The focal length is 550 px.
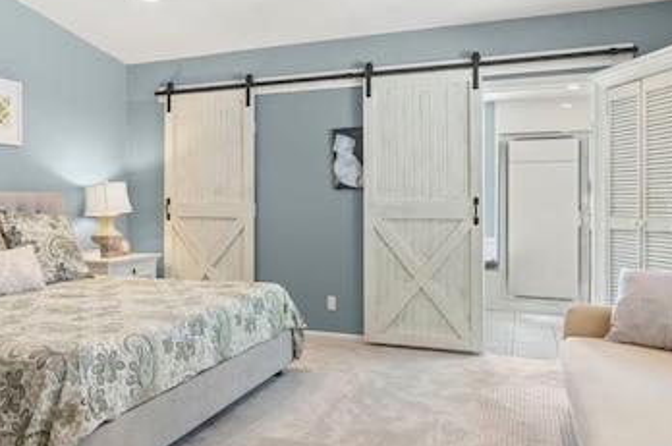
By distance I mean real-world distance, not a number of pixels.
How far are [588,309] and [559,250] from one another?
3.06 metres

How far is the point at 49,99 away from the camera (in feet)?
14.6

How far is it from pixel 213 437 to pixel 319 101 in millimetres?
2934

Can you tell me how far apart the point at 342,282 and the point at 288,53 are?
208 centimetres

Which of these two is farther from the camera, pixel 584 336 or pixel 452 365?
pixel 452 365

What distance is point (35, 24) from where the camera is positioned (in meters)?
4.28

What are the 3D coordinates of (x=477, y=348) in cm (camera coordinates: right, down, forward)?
(108, 96, 440)

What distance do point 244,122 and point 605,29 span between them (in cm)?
296

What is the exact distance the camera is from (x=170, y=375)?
2.53m

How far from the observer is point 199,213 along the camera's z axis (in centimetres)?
514

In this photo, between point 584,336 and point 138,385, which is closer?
point 138,385

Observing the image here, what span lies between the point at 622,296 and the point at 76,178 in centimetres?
427

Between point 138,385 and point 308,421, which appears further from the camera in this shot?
point 308,421

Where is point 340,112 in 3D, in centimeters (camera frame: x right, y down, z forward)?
(3, -96, 473)

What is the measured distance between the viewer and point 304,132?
4833 millimetres

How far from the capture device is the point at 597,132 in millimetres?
4041

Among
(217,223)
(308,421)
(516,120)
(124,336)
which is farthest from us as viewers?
(516,120)

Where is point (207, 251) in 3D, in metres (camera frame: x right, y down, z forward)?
(-1.21, 0.26, 5.13)

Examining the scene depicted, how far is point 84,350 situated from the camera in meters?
2.06

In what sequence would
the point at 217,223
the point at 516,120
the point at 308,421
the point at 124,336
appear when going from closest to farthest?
the point at 124,336 → the point at 308,421 → the point at 217,223 → the point at 516,120

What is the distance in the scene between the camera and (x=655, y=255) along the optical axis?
138 inches

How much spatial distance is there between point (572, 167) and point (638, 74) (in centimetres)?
243

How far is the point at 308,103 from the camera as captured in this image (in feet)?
15.8
